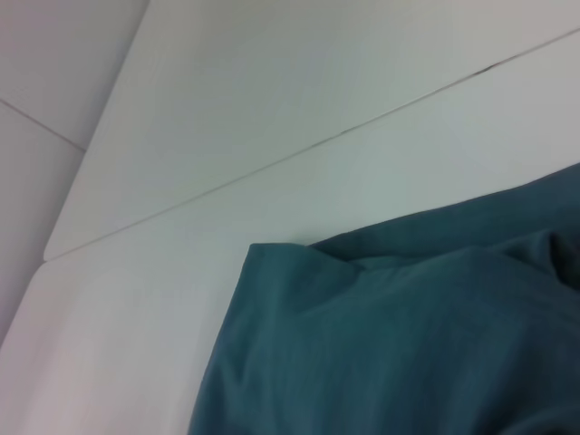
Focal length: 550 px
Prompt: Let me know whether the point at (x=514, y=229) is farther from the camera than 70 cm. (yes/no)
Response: No

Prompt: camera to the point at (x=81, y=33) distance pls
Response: Its depth is about 97.0 cm.

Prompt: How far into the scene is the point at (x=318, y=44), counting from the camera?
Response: I'd estimate 51.9 cm.

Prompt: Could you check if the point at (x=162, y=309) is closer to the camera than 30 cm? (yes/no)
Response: No

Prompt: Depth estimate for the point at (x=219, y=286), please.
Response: About 44.5 cm from the camera.

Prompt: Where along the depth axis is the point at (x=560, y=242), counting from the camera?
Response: I'd estimate 24.1 cm.

